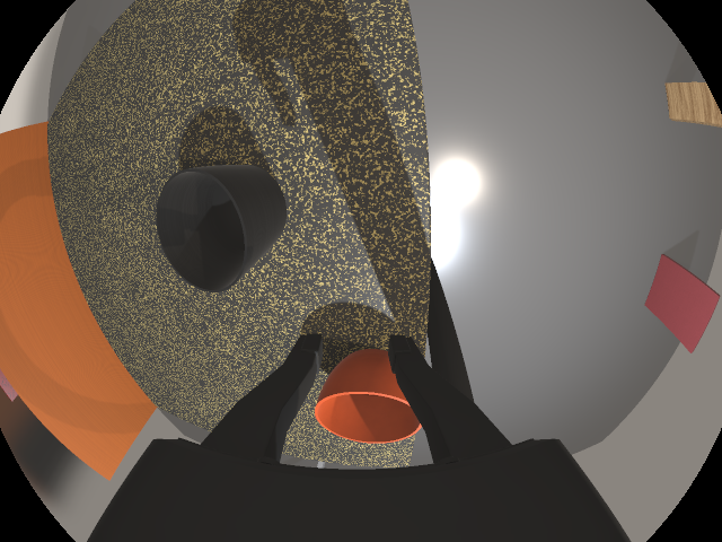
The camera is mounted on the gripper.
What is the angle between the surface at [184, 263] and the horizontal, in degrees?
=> 89
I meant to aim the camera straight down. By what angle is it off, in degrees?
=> 27
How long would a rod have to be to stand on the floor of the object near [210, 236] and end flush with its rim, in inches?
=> 3.3
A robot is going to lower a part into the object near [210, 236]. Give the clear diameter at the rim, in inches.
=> 4.1
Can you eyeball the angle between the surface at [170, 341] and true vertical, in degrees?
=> 90
